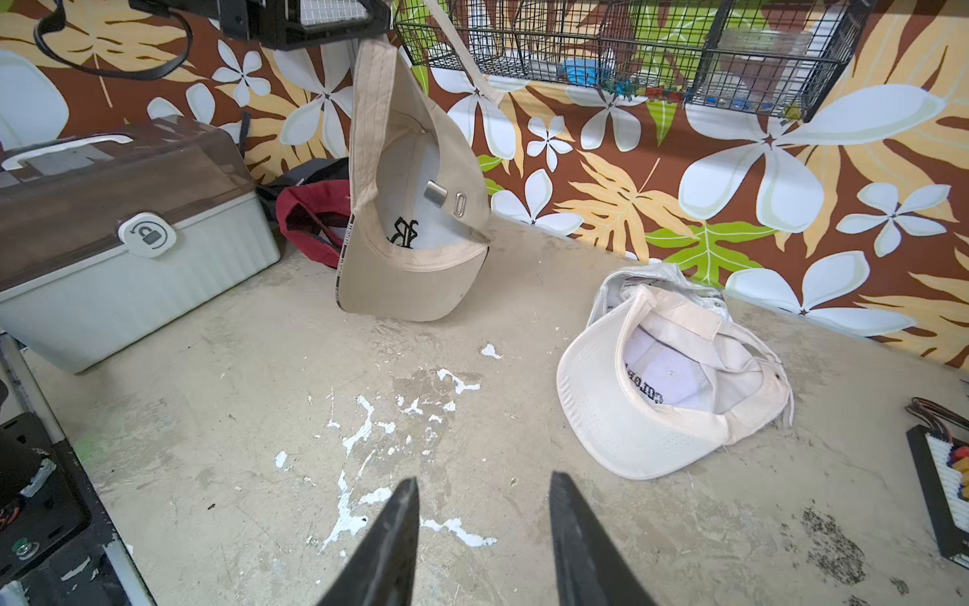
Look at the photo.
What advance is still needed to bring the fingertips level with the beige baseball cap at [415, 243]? 34.3 centimeters.
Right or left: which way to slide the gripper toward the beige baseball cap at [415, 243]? Left.
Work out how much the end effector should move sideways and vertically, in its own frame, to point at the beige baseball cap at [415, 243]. 8.6 centimeters to the left, 3.9 centimeters down.
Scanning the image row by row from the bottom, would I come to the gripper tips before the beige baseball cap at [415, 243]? Yes.
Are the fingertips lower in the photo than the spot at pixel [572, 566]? No.
